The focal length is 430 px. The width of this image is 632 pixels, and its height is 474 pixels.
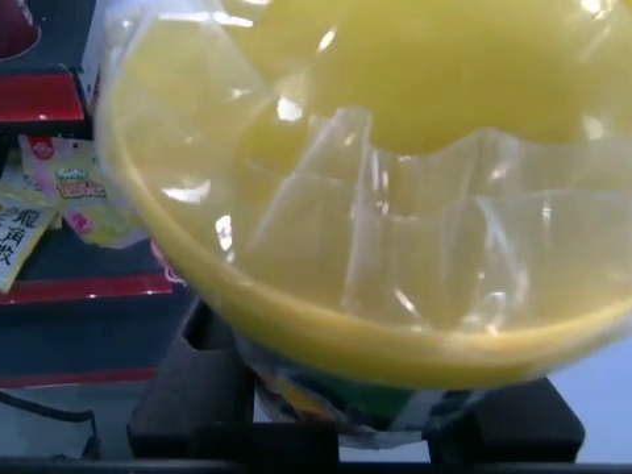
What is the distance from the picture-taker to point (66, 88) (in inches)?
14.56

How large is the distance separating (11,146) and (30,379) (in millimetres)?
559

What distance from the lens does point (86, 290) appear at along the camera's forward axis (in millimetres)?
725

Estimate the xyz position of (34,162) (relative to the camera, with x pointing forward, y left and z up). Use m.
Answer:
(0.624, 0.420, 0.111)

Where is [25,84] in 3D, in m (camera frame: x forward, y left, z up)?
(0.365, 0.254, 0.133)

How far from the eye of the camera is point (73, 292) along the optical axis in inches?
28.39

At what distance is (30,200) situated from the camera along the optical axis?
29.37 inches

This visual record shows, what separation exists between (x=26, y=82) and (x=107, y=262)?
1.388 ft

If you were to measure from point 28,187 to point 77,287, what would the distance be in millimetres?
214

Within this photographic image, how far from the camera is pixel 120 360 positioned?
3.345ft

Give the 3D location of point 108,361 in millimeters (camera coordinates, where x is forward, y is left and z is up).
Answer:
(1017, 501, -300)

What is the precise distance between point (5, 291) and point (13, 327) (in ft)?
1.49

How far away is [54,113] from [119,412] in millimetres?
890

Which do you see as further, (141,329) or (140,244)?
(141,329)

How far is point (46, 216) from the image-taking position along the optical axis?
0.73 metres

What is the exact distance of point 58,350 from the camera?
3.323ft

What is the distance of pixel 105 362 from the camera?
101.5 cm

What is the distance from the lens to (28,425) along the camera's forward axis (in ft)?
3.28

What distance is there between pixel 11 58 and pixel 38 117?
0.05 m
